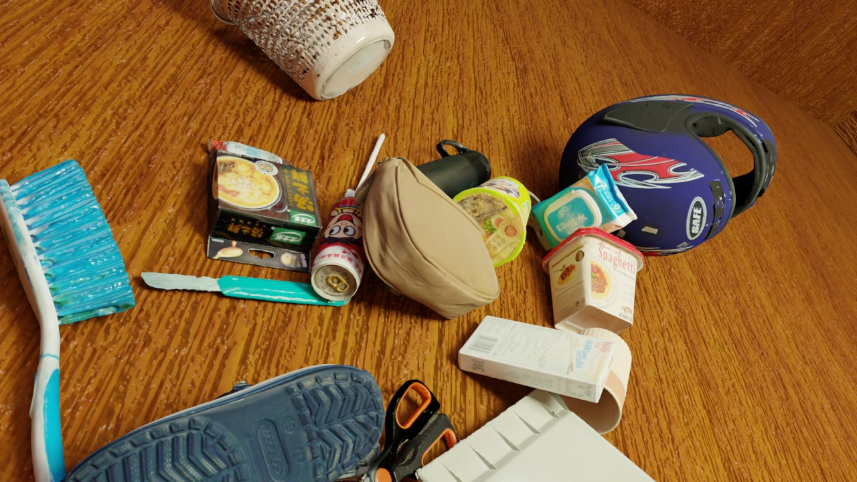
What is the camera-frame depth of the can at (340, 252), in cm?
68.3
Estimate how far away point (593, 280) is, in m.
0.783
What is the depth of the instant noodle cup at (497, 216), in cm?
84.7
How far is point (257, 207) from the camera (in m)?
0.652
